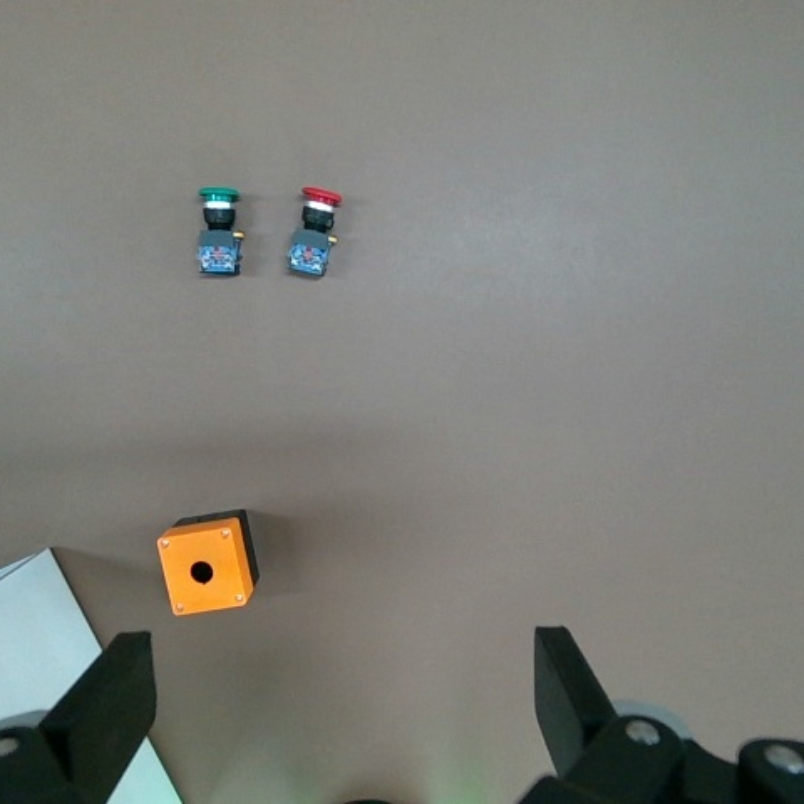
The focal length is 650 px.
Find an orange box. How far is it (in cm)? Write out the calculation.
Position in the image: (206, 551)
Opposite edges: (199, 517), (217, 609)
Size in the image = √((217 − 199)² + (609 − 517)²) = 94 px
Physical size ≈ 9.1 cm
Depth = focal length × physical size ÷ size in the image = 650 × 9.1 ÷ 94 = 62.9 cm
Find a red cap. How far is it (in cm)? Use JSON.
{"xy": [314, 193], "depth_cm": 60.3}
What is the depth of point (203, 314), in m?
0.645
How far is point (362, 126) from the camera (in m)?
0.619
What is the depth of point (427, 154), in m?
0.621
